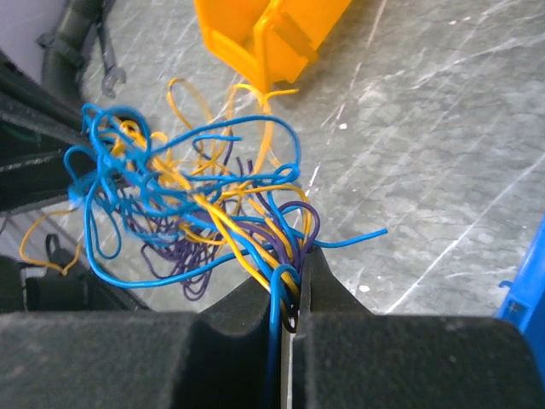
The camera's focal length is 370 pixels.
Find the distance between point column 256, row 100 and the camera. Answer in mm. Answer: 396
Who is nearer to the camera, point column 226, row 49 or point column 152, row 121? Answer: point column 226, row 49
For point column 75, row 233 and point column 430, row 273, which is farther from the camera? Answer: point column 75, row 233
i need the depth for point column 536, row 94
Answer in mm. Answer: 239
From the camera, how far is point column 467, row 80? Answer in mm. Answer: 269
